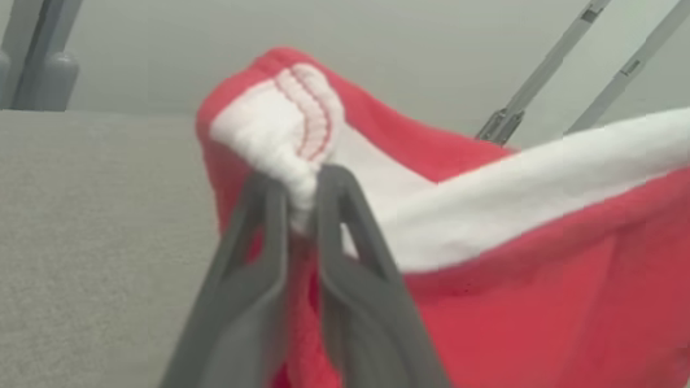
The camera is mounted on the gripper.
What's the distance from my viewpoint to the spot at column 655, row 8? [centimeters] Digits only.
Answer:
120.0
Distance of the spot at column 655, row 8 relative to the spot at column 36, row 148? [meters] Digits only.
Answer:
1.181
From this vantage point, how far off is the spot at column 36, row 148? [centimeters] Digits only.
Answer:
36.7
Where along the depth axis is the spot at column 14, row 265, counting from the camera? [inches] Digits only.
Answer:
11.6
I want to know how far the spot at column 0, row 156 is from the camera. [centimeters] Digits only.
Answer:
34.7
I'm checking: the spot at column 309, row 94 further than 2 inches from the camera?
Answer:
yes
